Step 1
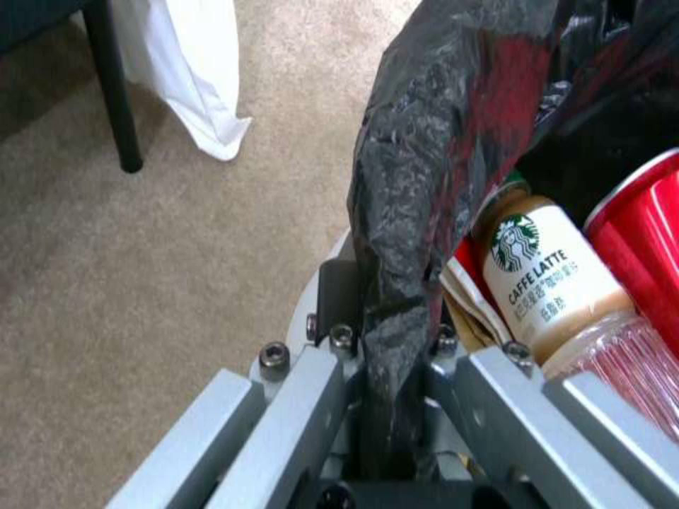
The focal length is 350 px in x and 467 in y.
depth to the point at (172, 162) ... 449mm
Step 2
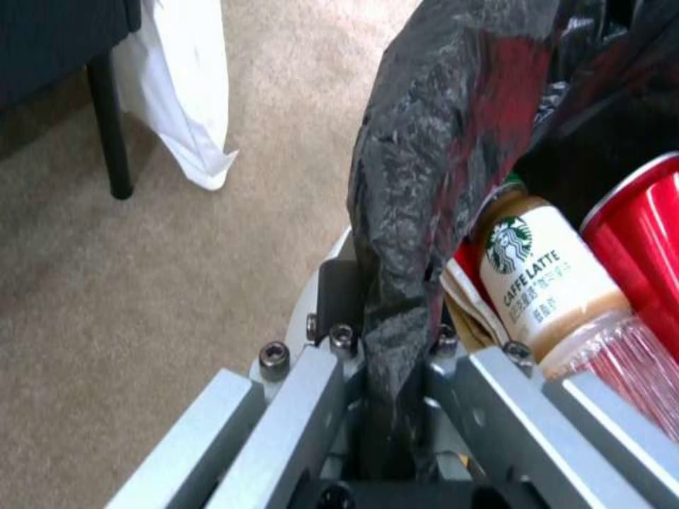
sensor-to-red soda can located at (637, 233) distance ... 153mm
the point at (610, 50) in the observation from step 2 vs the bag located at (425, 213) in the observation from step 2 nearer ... the bag located at (425, 213) in the observation from step 2
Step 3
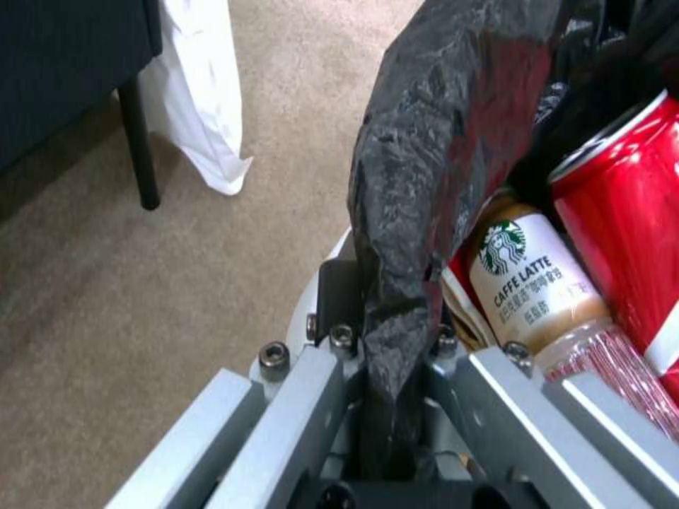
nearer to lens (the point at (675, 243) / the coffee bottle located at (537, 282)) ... the point at (675, 243)
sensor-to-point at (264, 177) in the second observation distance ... 542mm
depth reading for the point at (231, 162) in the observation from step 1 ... 476mm
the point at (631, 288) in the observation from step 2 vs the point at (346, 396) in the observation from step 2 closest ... the point at (346, 396) in the observation from step 2
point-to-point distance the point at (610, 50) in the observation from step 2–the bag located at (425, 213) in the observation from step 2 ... 117mm
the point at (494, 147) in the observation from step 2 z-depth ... 111mm
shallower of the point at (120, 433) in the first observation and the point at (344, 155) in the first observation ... the point at (120, 433) in the first observation
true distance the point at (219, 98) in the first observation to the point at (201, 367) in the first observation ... 221mm
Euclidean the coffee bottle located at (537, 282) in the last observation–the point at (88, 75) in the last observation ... 367mm
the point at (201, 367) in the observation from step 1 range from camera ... 370mm
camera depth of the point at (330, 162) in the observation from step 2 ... 605mm
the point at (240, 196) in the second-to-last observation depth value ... 514mm
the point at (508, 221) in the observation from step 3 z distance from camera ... 181mm
